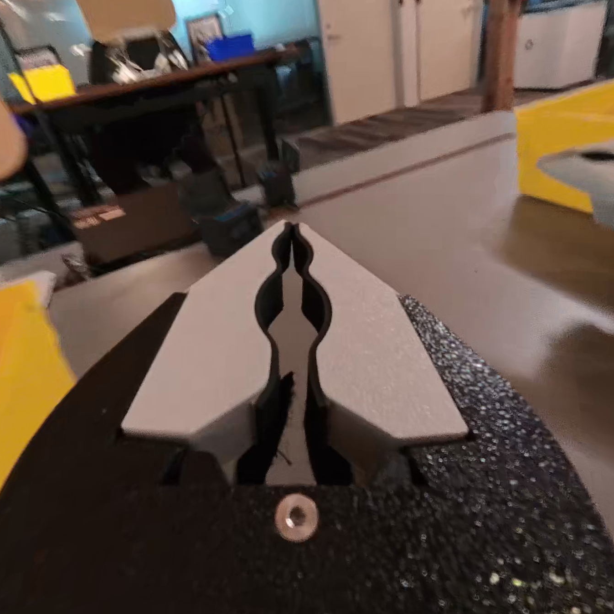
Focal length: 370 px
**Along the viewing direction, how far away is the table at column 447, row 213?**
47 cm

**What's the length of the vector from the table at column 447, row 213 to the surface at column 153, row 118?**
152 cm

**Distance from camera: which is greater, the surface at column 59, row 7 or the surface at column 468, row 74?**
the surface at column 468, row 74

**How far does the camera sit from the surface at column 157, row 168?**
160 cm

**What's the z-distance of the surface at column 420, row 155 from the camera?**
67 cm

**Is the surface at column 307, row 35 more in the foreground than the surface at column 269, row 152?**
no

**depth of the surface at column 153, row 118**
150 cm

